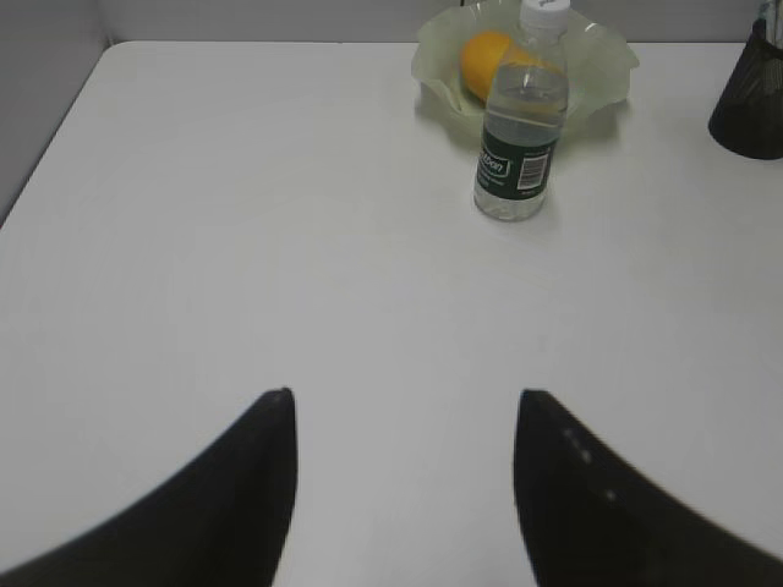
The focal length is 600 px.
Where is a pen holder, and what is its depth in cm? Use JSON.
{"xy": [746, 122], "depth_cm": 54.8}
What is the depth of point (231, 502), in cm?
8.0
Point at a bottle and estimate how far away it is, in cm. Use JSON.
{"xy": [529, 97], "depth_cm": 41.8}
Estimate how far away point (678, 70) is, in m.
0.661
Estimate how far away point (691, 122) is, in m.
0.595
